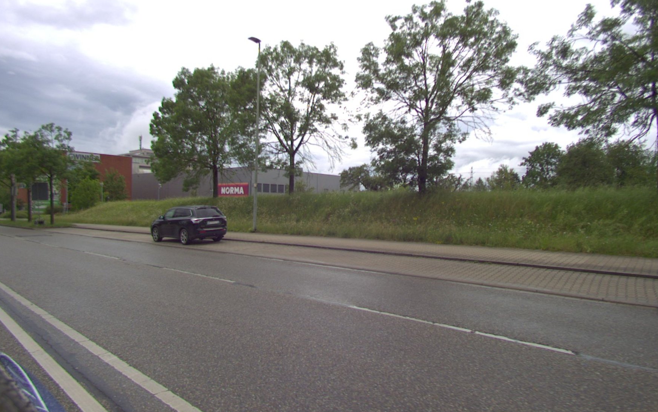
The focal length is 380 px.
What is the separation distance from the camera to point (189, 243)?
641 inches

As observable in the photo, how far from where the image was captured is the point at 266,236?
18.9 meters

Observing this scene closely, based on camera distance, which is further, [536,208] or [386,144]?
[386,144]

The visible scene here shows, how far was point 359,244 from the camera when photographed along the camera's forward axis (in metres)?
14.2

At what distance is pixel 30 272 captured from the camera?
29.3 feet

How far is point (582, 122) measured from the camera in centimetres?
1315

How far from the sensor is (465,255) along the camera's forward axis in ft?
35.6

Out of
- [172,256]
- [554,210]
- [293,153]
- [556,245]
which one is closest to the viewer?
[556,245]

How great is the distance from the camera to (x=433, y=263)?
409 inches

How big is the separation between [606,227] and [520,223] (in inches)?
107

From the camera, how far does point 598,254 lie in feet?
35.4

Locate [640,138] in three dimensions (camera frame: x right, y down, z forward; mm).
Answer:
(11219, -2352, 13493)

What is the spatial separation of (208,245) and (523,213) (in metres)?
13.3

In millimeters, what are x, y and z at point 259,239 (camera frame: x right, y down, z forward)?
(-3211, 1499, 17472)

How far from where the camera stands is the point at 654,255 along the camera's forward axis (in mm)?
10120

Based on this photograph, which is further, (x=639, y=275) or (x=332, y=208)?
(x=332, y=208)

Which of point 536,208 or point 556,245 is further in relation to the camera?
point 536,208

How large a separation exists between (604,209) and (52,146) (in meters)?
41.2

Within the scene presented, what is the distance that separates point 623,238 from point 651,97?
4549mm

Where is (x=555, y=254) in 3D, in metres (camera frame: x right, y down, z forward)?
(6.54, 1.36, 10.89)

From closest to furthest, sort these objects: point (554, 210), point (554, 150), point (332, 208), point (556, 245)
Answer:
point (556, 245), point (554, 210), point (332, 208), point (554, 150)

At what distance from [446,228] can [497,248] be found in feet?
7.11

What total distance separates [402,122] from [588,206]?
847cm
